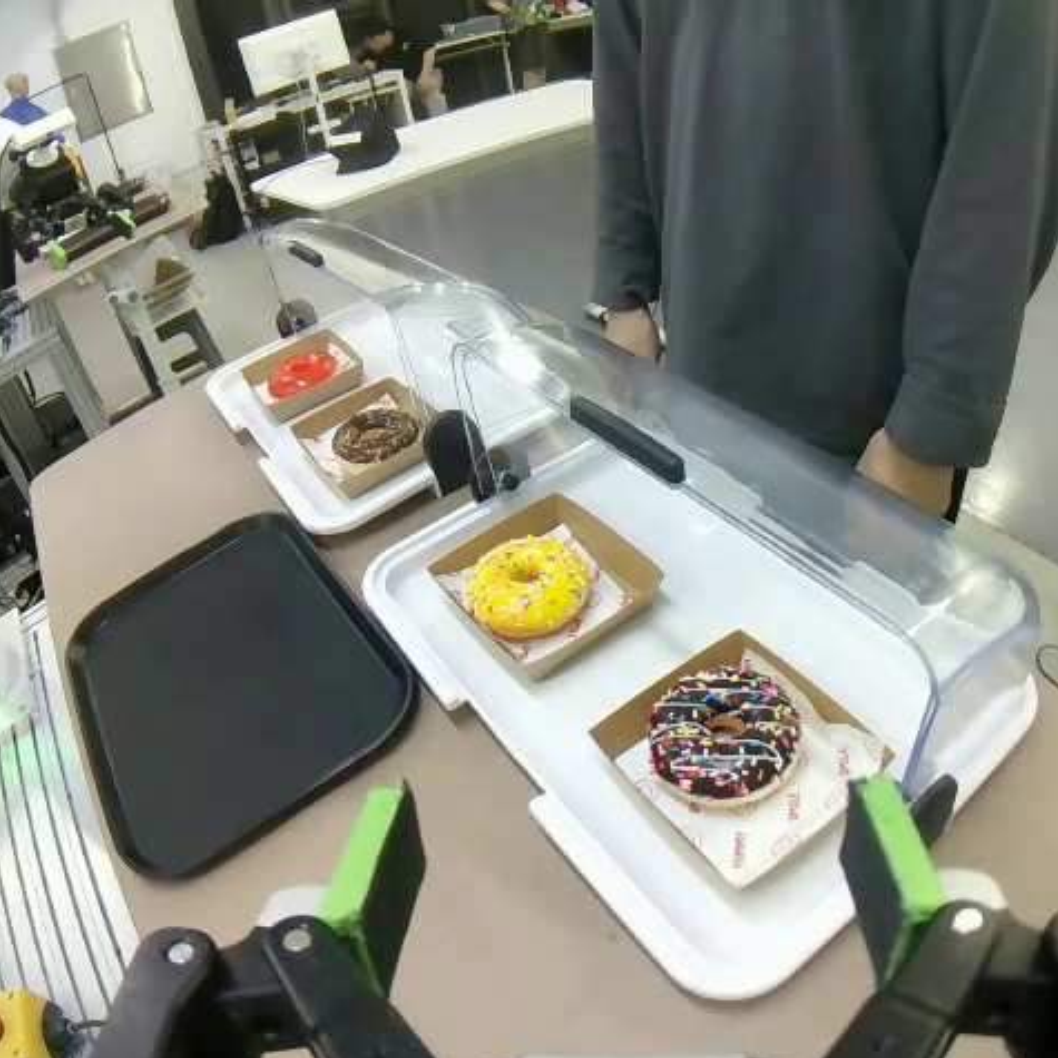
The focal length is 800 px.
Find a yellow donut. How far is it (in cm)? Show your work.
Position in the image: (533, 580)
Edge pixels: (471, 596), (586, 579)
Size in the image = √((586 - 471)² + (596 - 579)²) = 116 px
True size ≈ 8.5 cm
Distance = focal length · true size / size in the image = 800 · 8.5 / 116 = 58.6 cm
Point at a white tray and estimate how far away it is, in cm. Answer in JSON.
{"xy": [725, 941], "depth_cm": 40.1}
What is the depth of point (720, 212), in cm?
59.9
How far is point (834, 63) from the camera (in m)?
0.470
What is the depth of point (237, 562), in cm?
71.5
